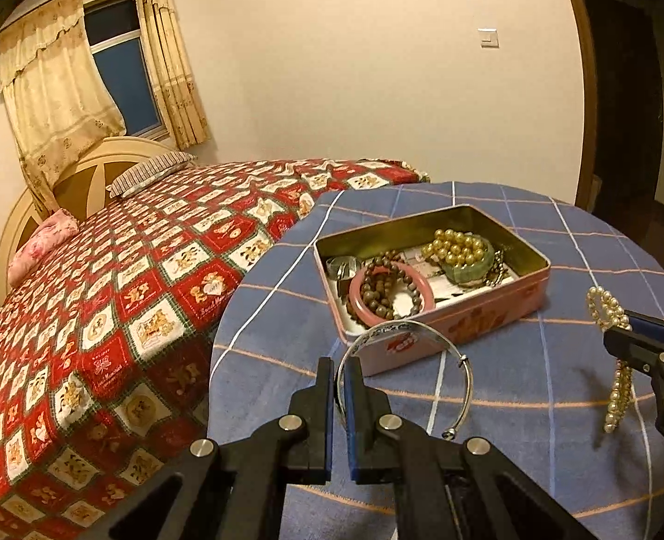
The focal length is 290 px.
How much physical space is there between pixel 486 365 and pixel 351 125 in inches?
70.02

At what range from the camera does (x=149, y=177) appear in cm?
149.4

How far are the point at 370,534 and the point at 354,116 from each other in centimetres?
187.3

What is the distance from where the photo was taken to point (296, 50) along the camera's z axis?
154.0cm

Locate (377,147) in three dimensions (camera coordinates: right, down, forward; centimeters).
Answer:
(27.6, -76.1, 164.3)

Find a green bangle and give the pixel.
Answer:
(468,269)

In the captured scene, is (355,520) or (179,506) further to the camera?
(355,520)

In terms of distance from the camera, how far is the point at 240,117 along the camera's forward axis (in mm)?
2217

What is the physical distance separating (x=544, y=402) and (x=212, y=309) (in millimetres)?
378

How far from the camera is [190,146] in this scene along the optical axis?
6.457 ft

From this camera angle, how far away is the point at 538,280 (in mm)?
201

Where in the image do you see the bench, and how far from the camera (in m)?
(542, 390), 0.159 m

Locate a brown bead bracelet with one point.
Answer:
(386, 287)

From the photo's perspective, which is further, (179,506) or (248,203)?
(248,203)

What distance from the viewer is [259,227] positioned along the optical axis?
1.506 ft

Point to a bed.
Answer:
(123, 297)

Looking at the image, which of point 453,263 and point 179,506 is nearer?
point 179,506

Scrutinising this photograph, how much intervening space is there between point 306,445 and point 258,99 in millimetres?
2552

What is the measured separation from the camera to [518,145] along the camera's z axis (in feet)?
3.460

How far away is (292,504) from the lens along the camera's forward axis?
0.407 ft

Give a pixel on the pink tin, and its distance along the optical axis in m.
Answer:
(472,329), 0.209 m

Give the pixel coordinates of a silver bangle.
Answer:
(407, 367)

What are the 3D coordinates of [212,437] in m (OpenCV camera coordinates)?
(-0.087, 0.119, 0.168)
